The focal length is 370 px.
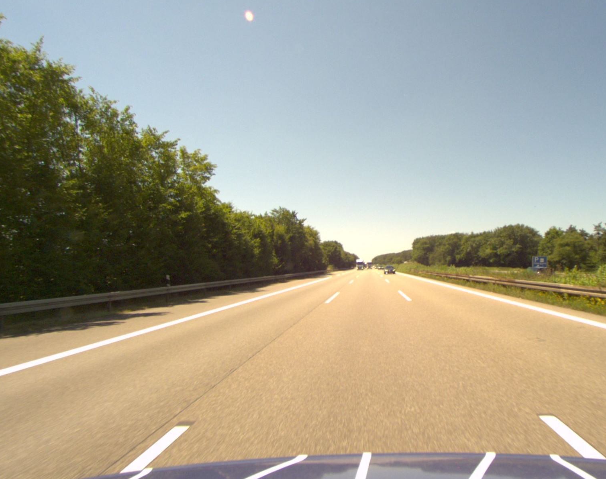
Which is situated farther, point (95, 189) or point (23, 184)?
point (95, 189)

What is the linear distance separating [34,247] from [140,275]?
181 inches

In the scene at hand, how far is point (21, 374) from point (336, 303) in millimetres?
10877

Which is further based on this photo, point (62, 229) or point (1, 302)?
point (62, 229)

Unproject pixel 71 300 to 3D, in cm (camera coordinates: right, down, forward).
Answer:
(-859, 241, 1571)

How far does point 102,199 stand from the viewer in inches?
734

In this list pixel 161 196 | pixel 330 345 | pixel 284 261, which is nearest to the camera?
pixel 330 345

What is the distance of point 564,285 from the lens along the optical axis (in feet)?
37.7

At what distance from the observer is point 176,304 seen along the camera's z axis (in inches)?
719

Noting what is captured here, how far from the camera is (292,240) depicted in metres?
52.5

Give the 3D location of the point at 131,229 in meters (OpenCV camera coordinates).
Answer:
(-8.21, -0.38, 20.11)

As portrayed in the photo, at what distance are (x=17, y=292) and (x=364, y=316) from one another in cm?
1128

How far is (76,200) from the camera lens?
16.9m

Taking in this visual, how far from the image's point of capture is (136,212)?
20.0 m

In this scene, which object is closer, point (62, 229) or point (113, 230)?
point (62, 229)

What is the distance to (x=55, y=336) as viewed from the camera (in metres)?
10.7

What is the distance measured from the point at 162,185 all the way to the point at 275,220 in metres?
29.8

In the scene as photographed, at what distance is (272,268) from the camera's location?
138ft

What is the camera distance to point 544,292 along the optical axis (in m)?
12.7

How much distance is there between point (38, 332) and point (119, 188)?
29.4ft

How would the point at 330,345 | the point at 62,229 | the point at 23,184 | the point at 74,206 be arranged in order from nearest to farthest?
1. the point at 330,345
2. the point at 23,184
3. the point at 62,229
4. the point at 74,206

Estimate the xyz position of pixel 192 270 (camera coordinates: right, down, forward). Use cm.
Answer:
(-627, 191, 2333)

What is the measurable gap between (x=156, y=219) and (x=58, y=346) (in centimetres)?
1260
